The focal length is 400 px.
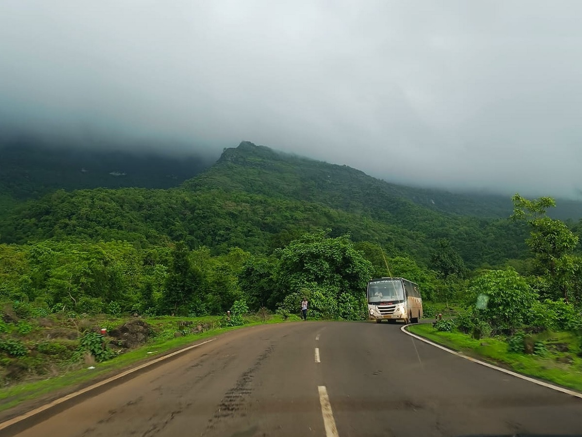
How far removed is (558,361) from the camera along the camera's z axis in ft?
30.6

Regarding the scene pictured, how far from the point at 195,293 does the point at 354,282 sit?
673 inches

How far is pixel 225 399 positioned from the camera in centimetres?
651

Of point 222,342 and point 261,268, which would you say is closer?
point 222,342

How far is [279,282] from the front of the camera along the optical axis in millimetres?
39219

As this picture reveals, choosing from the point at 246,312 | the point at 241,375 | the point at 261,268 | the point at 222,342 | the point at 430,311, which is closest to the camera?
the point at 241,375

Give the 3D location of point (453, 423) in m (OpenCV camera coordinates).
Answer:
(2.09, 2.63, 5.12)

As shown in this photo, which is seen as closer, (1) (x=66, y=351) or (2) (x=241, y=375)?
(2) (x=241, y=375)

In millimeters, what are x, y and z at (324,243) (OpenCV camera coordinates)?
(3205, 2456, 38375)

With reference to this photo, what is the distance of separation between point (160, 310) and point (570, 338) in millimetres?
37573

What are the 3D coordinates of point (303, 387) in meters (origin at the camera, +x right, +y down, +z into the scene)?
(0.24, 3.09, 7.30)

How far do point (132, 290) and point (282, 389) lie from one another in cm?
4526

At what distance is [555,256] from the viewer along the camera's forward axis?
80.7ft

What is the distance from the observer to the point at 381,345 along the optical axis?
13414 mm

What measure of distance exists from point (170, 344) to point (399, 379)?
1042 centimetres

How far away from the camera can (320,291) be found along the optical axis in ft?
117

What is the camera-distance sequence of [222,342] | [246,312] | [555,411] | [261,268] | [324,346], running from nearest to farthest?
1. [555,411]
2. [324,346]
3. [222,342]
4. [246,312]
5. [261,268]

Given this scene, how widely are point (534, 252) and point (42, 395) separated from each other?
27383mm

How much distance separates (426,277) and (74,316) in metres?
55.5

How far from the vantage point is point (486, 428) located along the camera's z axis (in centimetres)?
487

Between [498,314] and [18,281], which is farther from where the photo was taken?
[18,281]

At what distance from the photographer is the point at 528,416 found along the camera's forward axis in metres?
5.31

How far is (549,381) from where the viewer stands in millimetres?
7496
